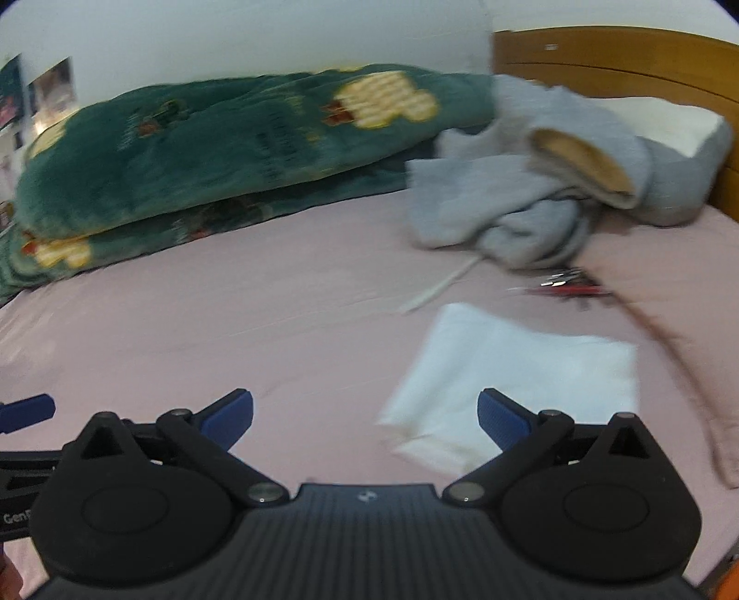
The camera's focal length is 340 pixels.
real distance the point at [140, 140] to the point at [99, 324]: 45.7 cm
distant one of the point at [323, 278], the point at [378, 101]: The point at [378, 101]
the point at [140, 140] depth value: 58.9 cm
the point at [611, 397] or the point at [233, 175] farther away: The point at [233, 175]
the point at [99, 324] camera depth: 42.1 cm
the point at [429, 362] range from camera: 25.8 cm
real distance the point at [429, 362] to the point at [323, 278]: 23.7 cm
